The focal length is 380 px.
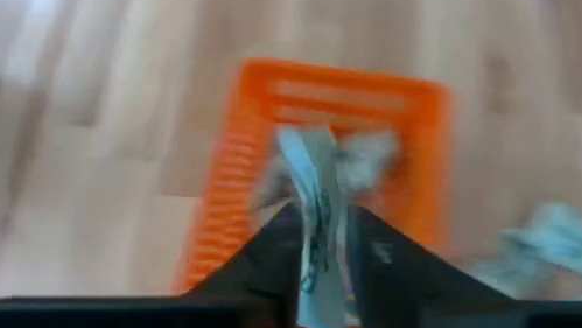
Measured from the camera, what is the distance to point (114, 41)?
29.2 cm

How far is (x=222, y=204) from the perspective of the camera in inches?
8.26

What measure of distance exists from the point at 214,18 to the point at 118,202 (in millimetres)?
154

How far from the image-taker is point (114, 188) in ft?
0.84

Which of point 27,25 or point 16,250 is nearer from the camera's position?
point 16,250

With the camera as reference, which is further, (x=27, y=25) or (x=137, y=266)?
(x=27, y=25)

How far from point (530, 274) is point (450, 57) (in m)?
0.15

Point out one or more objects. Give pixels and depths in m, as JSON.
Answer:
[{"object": "orange bin", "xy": [230, 197], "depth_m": 0.219}]

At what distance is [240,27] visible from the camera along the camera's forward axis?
0.28 m

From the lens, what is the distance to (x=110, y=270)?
239mm

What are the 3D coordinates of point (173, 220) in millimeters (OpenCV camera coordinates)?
(-76, 36, 245)

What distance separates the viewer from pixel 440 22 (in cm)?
27.1

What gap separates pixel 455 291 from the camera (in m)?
0.06

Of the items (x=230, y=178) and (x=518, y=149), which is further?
(x=518, y=149)

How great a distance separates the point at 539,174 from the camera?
0.761ft

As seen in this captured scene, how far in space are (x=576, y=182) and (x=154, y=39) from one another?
0.31 meters

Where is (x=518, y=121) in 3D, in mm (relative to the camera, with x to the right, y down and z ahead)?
(149, -27, 243)

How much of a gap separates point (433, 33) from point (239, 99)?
0.15 meters
